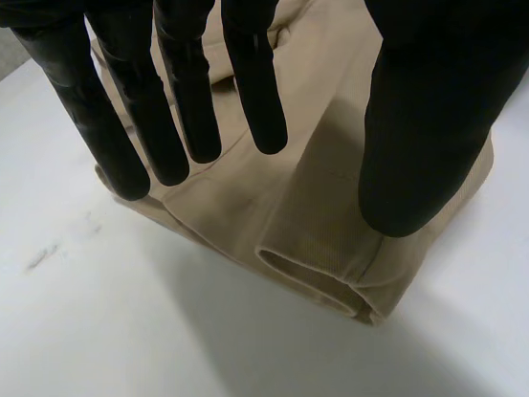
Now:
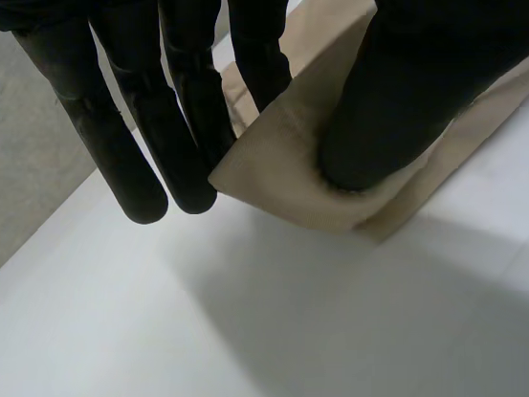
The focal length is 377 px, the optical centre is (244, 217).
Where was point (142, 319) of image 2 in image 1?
[28, 164]
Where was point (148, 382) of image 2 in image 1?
[25, 187]
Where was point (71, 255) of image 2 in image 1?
out of view
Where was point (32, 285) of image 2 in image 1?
out of view
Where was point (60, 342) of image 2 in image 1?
out of view
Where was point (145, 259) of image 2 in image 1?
[37, 136]
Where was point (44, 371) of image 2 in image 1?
out of view
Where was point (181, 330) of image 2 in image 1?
[45, 168]
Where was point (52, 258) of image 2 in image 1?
out of view
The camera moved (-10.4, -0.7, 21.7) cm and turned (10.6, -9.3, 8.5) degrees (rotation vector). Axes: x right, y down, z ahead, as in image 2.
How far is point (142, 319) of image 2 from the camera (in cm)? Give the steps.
In image 1: (28, 164)
Lens distortion: small
With the camera's turn undone = (28, 164) rotated by (-10.6, 9.3, -8.5) degrees = (103, 261)
Disparity in y = 261 - 319 = -58 px
Pixels from centre = 261 - 217 = 44 px
Depth = (focal length * move down - pixels from centre * move ahead) / disparity = (377 * (-0.7) - 44 * 21.7) / (-58) = (-263.9 - 954.8) / (-58) = -1218.7 / (-58) = 21.0 cm
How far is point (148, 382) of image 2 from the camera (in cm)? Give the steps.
In image 1: (25, 187)
Lens distortion: small
With the camera's turn undone = (25, 187) rotated by (-10.6, 9.3, -8.5) degrees = (102, 283)
Disparity in y = 283 - 382 = -99 px
Pixels from centre = 283 - 217 = 66 px
Depth = (focal length * move down - pixels from centre * move ahead) / disparity = (377 * (-0.7) - 66 * 21.7) / (-99) = (-263.9 - 1432.2) / (-99) = -1696.1 / (-99) = 17.1 cm
